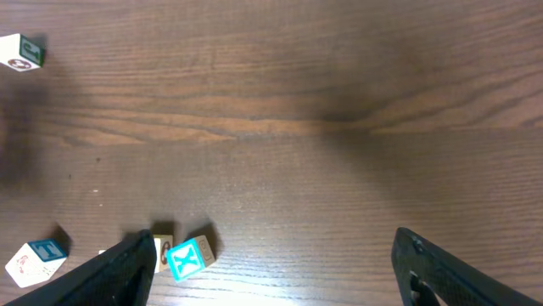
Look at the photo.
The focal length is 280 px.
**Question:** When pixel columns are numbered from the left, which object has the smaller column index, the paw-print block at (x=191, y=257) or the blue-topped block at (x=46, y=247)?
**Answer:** The blue-topped block.

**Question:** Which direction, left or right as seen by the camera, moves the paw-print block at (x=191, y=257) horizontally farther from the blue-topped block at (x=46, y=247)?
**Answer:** Right.

